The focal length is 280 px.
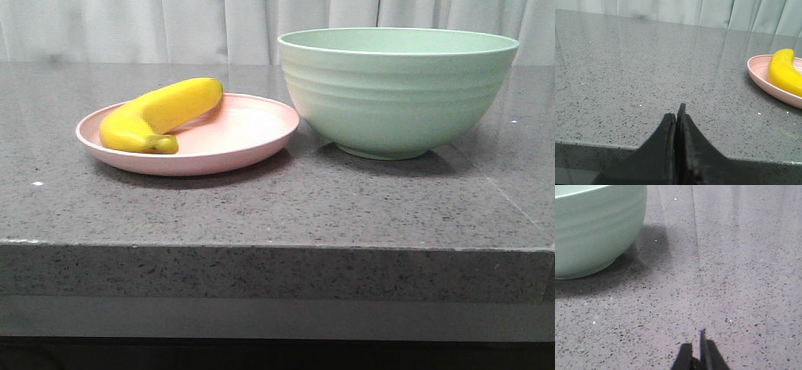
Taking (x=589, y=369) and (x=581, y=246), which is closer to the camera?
(x=589, y=369)

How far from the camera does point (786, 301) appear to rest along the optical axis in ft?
0.762

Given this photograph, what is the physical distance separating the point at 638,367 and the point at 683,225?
0.271m

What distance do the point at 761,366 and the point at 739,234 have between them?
0.741 ft

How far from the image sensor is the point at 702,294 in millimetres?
255

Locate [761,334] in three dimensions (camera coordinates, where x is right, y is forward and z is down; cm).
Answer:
(6.1, 20.2, 4.2)

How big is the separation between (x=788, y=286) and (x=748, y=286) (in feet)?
0.119

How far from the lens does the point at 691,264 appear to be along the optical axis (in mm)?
308

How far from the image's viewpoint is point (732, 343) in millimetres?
198

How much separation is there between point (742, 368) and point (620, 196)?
0.569 ft

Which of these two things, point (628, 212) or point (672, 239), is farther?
point (672, 239)

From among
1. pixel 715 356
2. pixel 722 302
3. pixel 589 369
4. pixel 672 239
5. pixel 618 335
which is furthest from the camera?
pixel 672 239

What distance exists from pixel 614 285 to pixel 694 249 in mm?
111

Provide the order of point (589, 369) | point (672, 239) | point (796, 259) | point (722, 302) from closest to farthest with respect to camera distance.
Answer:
point (589, 369) < point (722, 302) < point (796, 259) < point (672, 239)

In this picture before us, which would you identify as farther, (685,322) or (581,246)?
(581,246)

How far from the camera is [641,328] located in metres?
0.224

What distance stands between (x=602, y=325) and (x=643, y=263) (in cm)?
10.9

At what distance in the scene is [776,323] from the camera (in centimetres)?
21.0

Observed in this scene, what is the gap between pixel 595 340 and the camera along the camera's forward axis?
219mm

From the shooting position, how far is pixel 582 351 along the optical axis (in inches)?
8.26

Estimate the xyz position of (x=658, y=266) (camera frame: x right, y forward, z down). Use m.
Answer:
(-0.023, 0.313, -0.012)

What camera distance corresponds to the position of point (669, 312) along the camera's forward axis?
0.782ft

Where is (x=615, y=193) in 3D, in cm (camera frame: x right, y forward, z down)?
(-5.3, 24.2, -7.1)
